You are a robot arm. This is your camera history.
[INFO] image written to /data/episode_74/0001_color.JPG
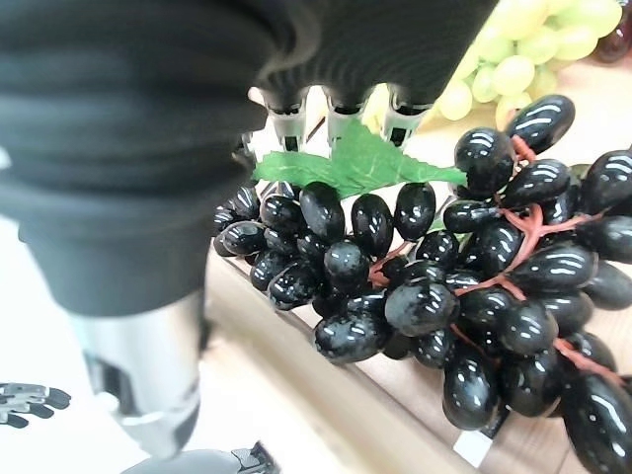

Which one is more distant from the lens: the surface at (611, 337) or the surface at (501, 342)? surface at (611, 337)
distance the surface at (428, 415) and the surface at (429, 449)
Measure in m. 0.058
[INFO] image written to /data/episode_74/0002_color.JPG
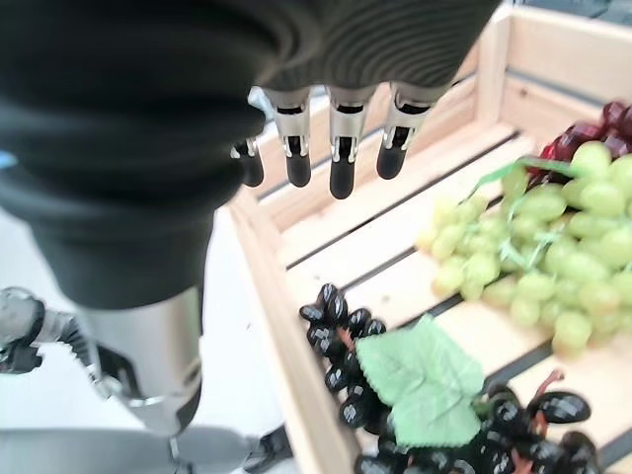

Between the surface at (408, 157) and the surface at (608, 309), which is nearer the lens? surface at (608, 309)
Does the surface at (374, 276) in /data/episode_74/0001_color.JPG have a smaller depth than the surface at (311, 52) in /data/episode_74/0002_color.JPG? No.
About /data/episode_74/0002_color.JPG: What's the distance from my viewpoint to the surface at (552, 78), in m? 0.311
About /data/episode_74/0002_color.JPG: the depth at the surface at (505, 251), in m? 0.278
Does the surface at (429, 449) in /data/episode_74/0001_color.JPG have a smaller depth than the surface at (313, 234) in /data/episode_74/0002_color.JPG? Yes.
